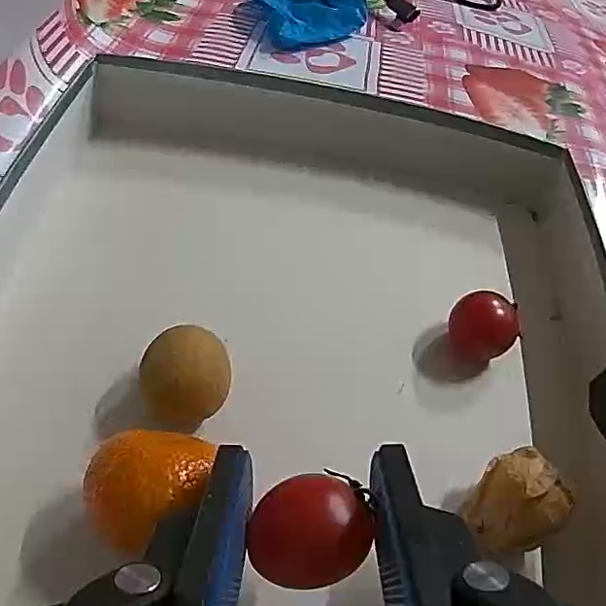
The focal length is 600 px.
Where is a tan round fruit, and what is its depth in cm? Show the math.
Location: (185, 377)
Opposite edges: (151, 409), (220, 341)
Span in the image = sqrt((220 - 151)**2 + (409 - 341)**2) = 97 px
Actual span ~ 2.6 cm
Depth = focal length * actual span / span in the image = 600 * 2.6 / 97 = 16.1 cm
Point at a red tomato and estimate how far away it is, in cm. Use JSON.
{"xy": [311, 532], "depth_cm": 10.5}
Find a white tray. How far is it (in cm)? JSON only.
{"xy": [323, 102], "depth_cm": 23.1}
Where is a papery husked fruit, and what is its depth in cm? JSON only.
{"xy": [520, 498], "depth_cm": 14.4}
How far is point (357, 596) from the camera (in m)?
0.145
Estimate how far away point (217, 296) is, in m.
0.199
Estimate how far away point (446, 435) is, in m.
0.180
